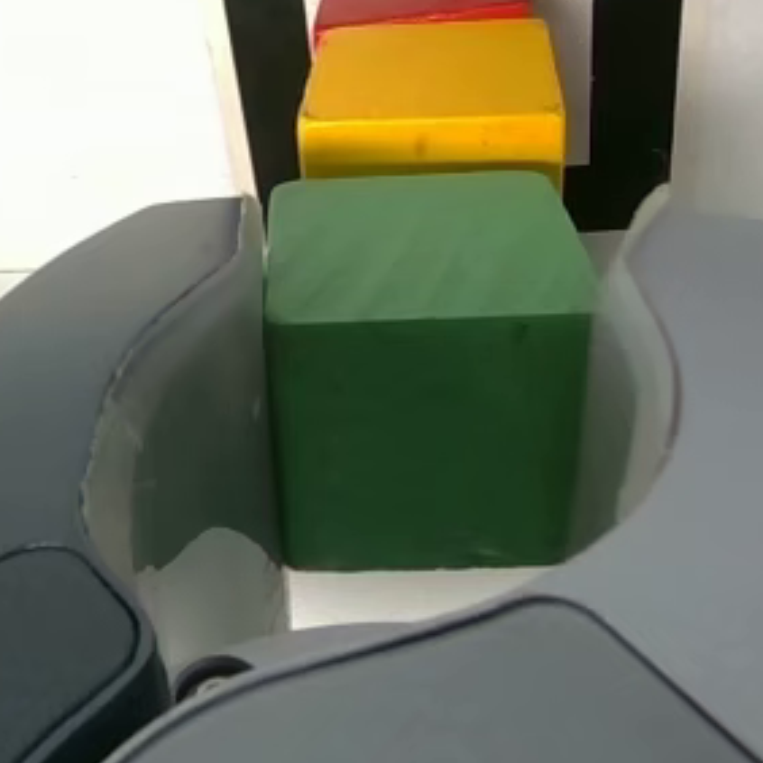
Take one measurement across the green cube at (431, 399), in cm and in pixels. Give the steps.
Real size: about 5.3 cm
Edge pixels: (426, 177), (436, 567)
Size in pixels = sqrt((436 - 426)^2 + (567 - 177)^2) = 390 px
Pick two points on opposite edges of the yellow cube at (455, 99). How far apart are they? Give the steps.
Real size: about 4.0 cm
Edge pixels: (307, 95), (562, 103)
Size in pixels = sqrt((562 - 307)^2 + (103 - 95)^2) = 255 px
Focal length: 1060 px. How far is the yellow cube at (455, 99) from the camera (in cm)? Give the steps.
Distance from the camera = focal length * real size / size in pixels = 1060 * 4.0 / 255 = 16.6 cm
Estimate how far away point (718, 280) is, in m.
0.09
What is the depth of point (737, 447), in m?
0.07
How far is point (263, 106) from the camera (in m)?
0.25
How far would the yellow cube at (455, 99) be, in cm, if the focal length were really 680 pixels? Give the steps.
Distance from the camera = focal length * real size / size in pixels = 680 * 4.0 / 255 = 10.7 cm
